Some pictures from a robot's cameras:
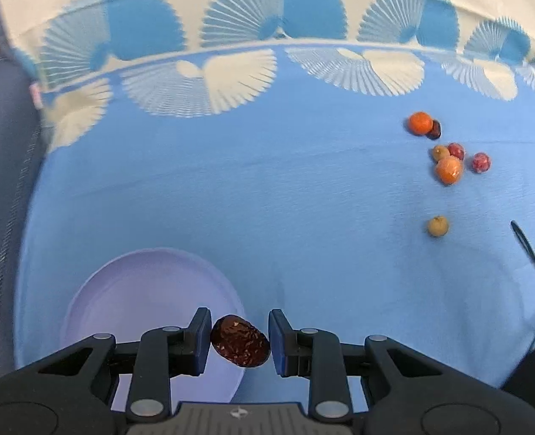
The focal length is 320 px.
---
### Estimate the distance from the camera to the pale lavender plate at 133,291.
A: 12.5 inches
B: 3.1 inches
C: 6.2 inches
A

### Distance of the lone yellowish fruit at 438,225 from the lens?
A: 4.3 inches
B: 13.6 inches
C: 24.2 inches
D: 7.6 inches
B

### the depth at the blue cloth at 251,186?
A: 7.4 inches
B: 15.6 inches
B

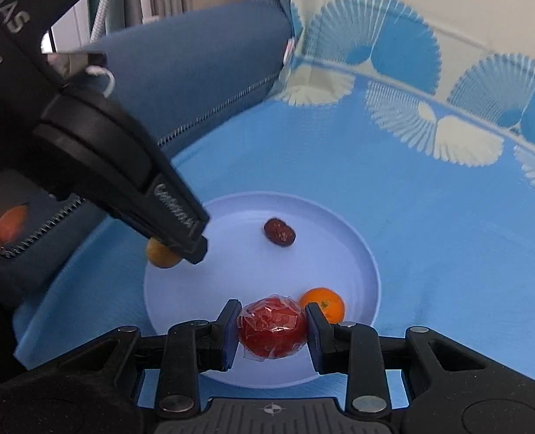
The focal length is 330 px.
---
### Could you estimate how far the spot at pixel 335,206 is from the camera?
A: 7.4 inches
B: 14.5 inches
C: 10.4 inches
B

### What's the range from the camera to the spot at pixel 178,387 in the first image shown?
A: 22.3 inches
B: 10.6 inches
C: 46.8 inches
B

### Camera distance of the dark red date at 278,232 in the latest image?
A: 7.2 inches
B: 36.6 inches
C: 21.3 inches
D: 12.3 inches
D

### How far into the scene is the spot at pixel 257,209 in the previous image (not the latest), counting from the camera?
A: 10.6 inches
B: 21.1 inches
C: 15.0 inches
C

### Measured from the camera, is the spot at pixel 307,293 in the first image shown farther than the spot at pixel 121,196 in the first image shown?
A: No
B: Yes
A

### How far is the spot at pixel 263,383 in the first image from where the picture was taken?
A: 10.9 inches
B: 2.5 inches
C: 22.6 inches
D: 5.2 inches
A

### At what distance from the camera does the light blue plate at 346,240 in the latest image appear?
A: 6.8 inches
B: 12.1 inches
B

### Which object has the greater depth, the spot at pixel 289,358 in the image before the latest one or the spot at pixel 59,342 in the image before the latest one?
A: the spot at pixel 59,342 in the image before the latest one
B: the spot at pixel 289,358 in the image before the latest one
A

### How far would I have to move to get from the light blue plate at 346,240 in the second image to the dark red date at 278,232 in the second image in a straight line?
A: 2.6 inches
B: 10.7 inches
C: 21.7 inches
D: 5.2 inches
A

